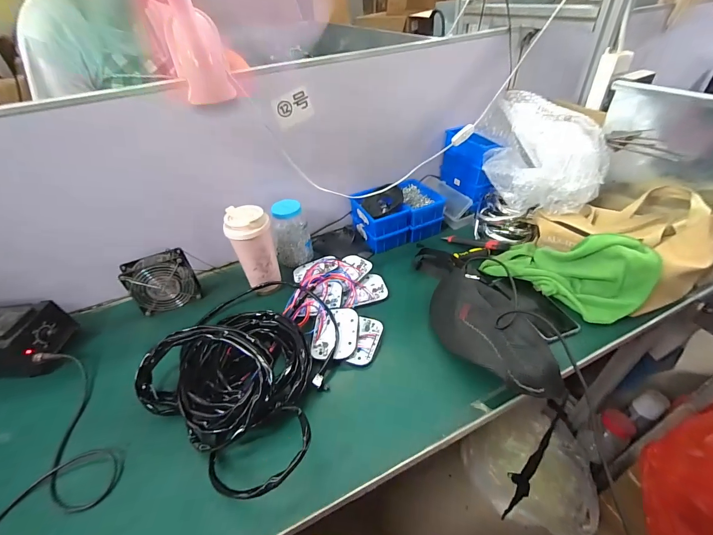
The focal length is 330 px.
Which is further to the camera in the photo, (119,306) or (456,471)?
(456,471)

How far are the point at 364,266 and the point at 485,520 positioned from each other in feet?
2.963

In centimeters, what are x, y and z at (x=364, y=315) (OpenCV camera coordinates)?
(1.7, 9.7, 66.4)

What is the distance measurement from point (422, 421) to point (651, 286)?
44.7 centimetres

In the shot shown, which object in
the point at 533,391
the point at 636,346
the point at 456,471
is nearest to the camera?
the point at 533,391

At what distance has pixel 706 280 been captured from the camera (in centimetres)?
63.3

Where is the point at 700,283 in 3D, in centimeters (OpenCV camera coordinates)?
(66.5, 3.1, 64.2)

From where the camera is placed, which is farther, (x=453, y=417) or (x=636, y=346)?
(x=636, y=346)

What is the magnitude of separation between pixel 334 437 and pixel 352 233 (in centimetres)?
47.9

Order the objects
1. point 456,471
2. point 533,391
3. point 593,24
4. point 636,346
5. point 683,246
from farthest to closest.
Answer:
point 456,471 → point 636,346 → point 593,24 → point 683,246 → point 533,391

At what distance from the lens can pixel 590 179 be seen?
2.120 feet

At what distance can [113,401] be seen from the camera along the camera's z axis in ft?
1.969

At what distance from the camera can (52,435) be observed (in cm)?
55.1

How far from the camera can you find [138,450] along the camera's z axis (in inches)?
20.10

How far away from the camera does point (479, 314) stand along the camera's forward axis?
1.948 feet

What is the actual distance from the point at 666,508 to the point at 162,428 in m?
1.043

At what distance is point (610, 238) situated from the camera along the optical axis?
0.593 meters

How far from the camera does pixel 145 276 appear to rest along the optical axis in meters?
0.692

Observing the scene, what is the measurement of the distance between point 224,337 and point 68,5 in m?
1.008

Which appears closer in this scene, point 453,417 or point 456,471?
point 453,417

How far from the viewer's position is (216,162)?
0.877m

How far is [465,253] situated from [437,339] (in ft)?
0.877

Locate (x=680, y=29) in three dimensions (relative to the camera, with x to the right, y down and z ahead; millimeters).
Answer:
(1414, -1040, 1451)
